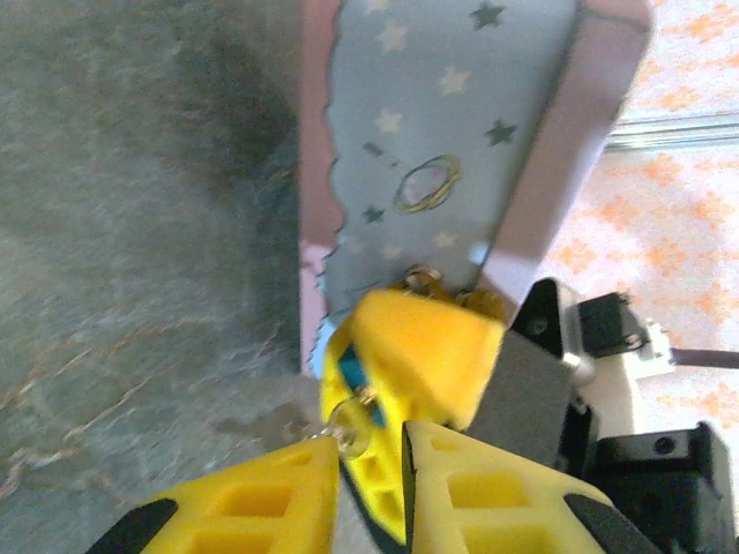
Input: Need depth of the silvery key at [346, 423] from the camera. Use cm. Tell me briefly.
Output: I'd say 12.0 cm.
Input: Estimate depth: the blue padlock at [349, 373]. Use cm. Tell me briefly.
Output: The camera is 11.9 cm from the blue padlock at [349, 373].
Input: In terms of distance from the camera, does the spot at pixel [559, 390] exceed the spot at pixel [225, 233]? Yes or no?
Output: No
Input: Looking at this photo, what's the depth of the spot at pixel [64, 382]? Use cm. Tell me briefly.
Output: Roughly 10.9 cm from the viewpoint.
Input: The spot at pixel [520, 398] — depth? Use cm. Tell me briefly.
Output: I'd say 11.8 cm.
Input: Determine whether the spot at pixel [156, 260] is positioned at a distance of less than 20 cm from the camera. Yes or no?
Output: Yes
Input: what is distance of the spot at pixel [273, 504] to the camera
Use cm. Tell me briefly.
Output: Somewhere near 7.2 cm.
